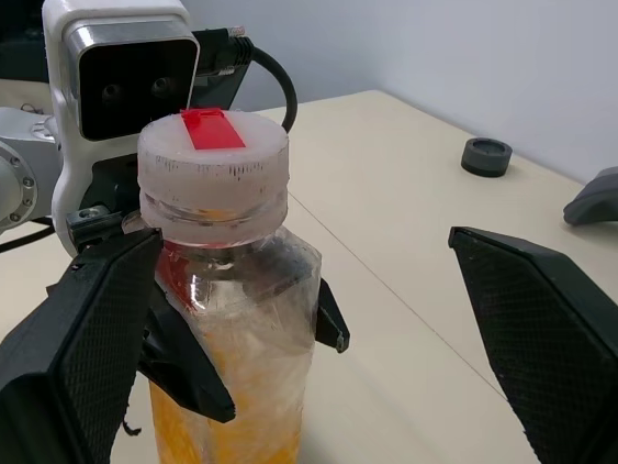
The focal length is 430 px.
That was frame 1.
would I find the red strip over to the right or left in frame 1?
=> Left
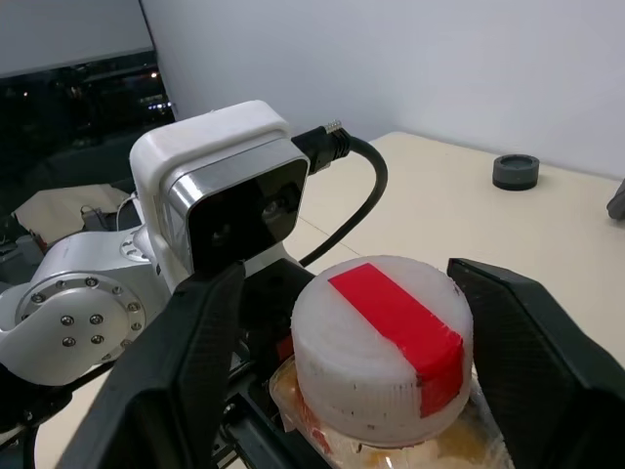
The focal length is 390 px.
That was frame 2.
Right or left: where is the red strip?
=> Right
